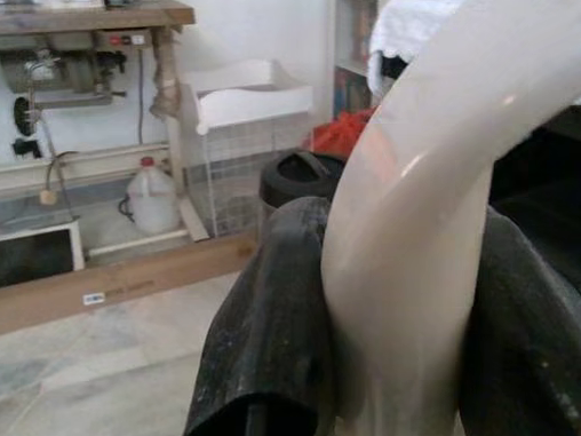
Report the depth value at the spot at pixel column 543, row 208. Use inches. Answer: Around 30.6 inches
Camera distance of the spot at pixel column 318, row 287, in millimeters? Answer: Around 66 millimeters
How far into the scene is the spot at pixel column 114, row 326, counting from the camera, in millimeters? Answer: Around 1217 millimeters
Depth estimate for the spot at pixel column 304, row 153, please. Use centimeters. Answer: Around 111.3 centimeters
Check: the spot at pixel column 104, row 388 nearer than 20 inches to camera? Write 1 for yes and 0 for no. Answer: 0
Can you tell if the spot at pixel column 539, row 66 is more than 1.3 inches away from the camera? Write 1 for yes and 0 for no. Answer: 1
